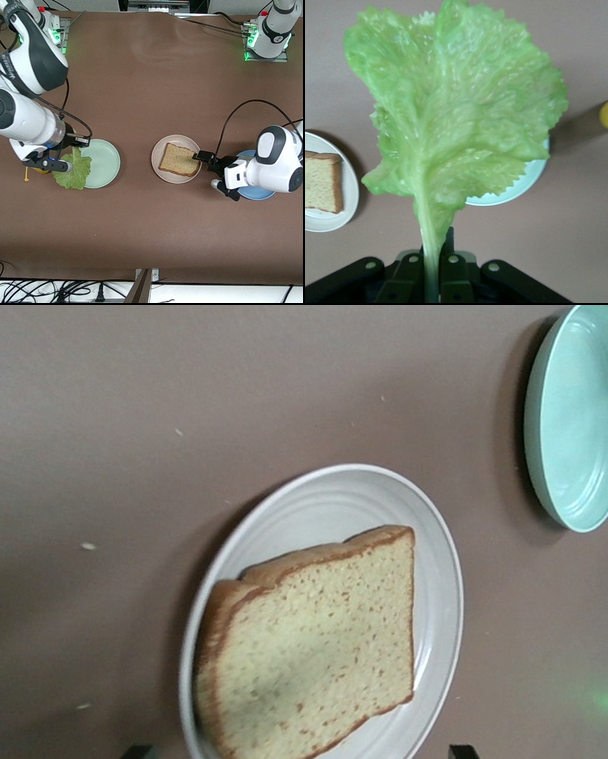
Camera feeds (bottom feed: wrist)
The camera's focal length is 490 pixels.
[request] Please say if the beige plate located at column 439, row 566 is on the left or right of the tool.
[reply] Right.
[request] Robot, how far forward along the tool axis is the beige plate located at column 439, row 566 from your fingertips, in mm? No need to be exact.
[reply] 172 millimetres.
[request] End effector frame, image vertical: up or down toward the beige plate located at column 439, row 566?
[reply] Up.
